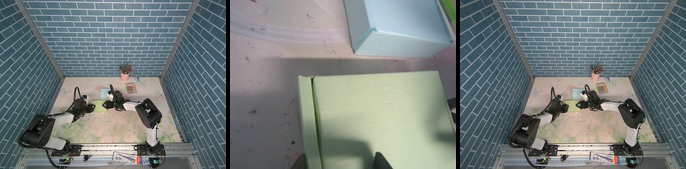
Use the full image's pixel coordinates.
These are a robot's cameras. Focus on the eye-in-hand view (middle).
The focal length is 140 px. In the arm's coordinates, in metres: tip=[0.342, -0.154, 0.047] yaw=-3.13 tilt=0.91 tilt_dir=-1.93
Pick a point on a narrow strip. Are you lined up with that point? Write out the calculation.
Narrow strip: at (307, 115)
Spot straight below the gripper: (338, 159)
Gap right in the image ~ -0.025 m
Gap up in the image ~ 0.026 m
Image right, in the arm's axes = (cos(yaw), sin(yaw)) = (cos(-3.13), sin(-3.13)) = (-1.000, -0.012)
Image up, in the arm's axes = (-sin(yaw), cos(yaw)) = (0.012, -1.000)
Move = gap right * image right + gap up * image up = -0.025 * (-1.000, -0.012) + 0.026 * (0.012, -1.000) = (0.025, -0.026) m
New position = tip + move = (0.342, -0.154) + (0.025, -0.026) = (0.367, -0.180) m
Length of the move = sqrt(0.025**2 + (-0.026)**2) = 0.036 m
Lined up (within 0.02 m)? 0.036 >= 0.02, so no
